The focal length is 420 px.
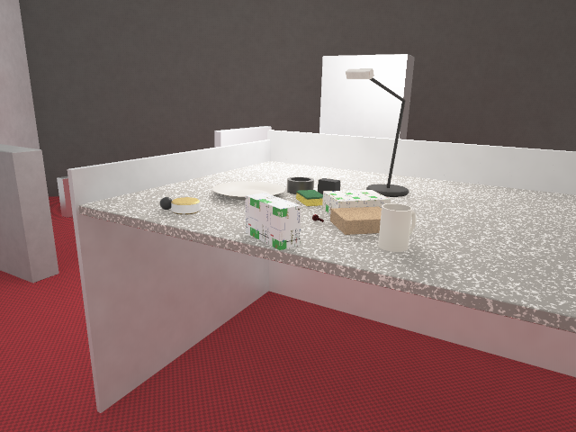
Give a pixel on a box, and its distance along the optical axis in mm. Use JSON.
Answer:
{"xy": [273, 220], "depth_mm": 978}

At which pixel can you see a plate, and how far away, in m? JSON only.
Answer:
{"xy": [247, 189], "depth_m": 1.574}

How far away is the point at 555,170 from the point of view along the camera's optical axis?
5.417 feet

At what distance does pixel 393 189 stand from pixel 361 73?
47.5 centimetres

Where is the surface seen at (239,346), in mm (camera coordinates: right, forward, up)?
(-225, 1945, -612)

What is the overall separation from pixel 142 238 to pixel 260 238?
718 millimetres

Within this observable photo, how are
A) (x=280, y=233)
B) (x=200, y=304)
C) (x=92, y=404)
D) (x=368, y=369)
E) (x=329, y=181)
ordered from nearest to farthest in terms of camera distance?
(x=280, y=233)
(x=329, y=181)
(x=92, y=404)
(x=368, y=369)
(x=200, y=304)

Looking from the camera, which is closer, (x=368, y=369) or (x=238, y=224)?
(x=238, y=224)

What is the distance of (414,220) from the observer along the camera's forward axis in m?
1.03

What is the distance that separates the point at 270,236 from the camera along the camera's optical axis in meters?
1.00

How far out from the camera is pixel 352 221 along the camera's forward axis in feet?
3.58

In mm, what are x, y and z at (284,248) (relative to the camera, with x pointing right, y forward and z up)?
(-7, 982, -78)

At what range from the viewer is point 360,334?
2.07 m

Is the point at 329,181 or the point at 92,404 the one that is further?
the point at 92,404

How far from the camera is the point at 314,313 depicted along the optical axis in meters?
2.26

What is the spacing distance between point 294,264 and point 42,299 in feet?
6.54

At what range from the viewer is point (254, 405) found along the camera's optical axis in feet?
5.19

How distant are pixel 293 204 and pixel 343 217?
0.19 m

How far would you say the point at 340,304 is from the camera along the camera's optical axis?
2.28 metres

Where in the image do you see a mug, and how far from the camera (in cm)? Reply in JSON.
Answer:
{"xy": [396, 227], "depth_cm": 96.7}
